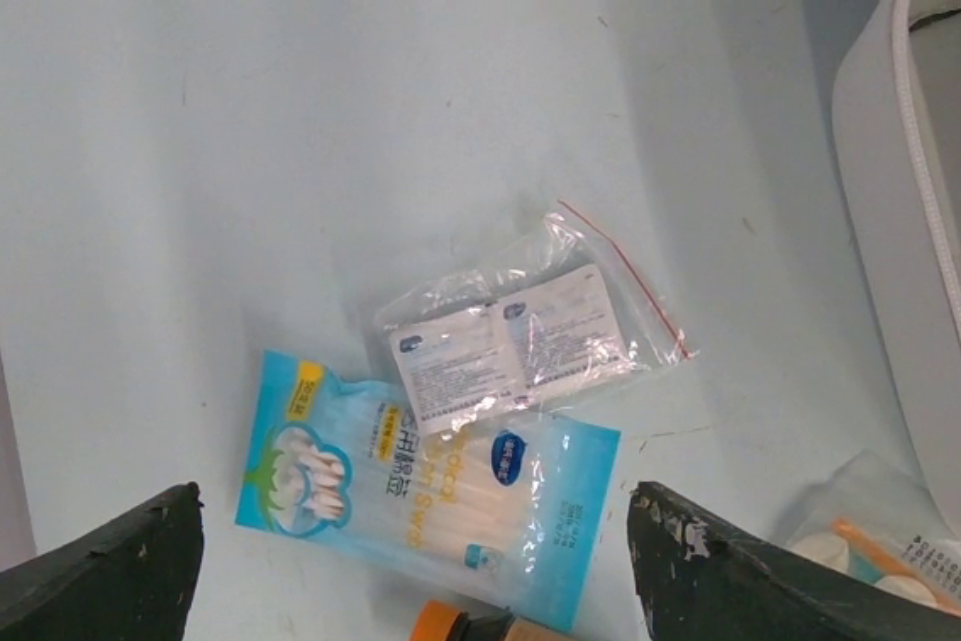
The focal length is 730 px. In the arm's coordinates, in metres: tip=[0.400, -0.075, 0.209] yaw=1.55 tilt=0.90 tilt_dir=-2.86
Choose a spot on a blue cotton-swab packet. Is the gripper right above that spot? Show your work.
Blue cotton-swab packet: pixel (426, 484)
Where the gripper would land: (566, 438)
Gap right in the picture ≈ -0.065 m
Gap up in the picture ≈ -0.021 m
Picture right, in the arm's axes = (cos(yaw), sin(yaw)) = (cos(1.55), sin(1.55)) = (0.021, 1.000)
Picture up, in the arm's axes = (-sin(yaw), cos(yaw)) = (-1.000, 0.021)
Move = gap right × picture right + gap up × picture up = -0.065 × (0.021, 1.000) + (-0.021) × (-1.000, 0.021) = (0.020, -0.065) m
New position = tip + move = (0.400, -0.075) + (0.020, -0.065) = (0.420, -0.140) m
Distance to move = √(0.020² + (-0.065)²) = 0.068 m
Lined up (within 0.02 m)? 0.068 ≥ 0.02, so no
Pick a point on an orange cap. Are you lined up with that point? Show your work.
Orange cap: pixel (433, 635)
Where the gripper would land: (566, 438)
Gap right in the picture ≈ -0.055 m
Gap up in the picture ≈ -0.086 m
Picture right, in the arm's axes = (cos(yaw), sin(yaw)) = (cos(1.55), sin(1.55)) = (0.021, 1.000)
Picture up, in the arm's axes = (-sin(yaw), cos(yaw)) = (-1.000, 0.021)
Move = gap right × picture right + gap up × picture up = -0.055 × (0.021, 1.000) + (-0.086) × (-1.000, 0.021) = (0.085, -0.057) m
New position = tip + move = (0.400, -0.075) + (0.085, -0.057) = (0.485, -0.132) m
Distance to move = √(0.085² + (-0.057)²) = 0.102 m
Lined up (within 0.02 m)? 0.102 ≥ 0.02, so no
